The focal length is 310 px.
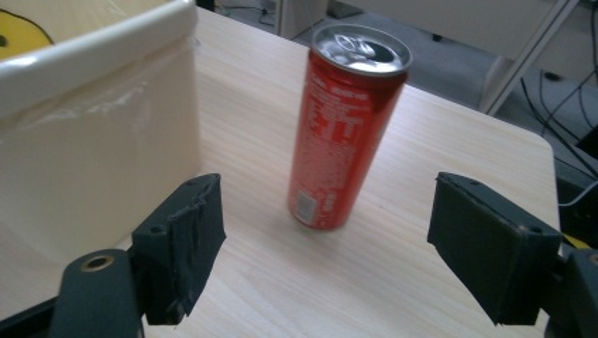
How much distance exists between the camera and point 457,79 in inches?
70.68

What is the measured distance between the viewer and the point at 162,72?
18.4 cm

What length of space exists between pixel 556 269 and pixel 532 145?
38.7 cm

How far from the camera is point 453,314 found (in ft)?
0.726

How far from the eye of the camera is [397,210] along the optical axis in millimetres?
279

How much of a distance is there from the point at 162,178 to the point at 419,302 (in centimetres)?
21.4

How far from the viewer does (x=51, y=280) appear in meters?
0.204

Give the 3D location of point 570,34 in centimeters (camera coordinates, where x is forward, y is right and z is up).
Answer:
(119.4, 106.4, 52.7)

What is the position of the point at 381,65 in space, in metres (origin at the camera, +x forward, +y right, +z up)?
(0.158, 0.043, 0.054)

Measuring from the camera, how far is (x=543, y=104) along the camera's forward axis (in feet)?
5.554

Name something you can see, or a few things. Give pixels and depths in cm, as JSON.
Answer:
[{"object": "red can", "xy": [346, 127], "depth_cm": 17.1}]

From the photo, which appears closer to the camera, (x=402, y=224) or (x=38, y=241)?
(x=38, y=241)

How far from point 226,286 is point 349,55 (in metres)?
0.171

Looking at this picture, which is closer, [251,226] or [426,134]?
[251,226]

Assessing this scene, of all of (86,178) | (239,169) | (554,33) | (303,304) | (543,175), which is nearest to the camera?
(86,178)

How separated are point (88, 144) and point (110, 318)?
0.482 feet

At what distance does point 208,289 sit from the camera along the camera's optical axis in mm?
213

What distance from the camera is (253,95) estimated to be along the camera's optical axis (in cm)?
37.1
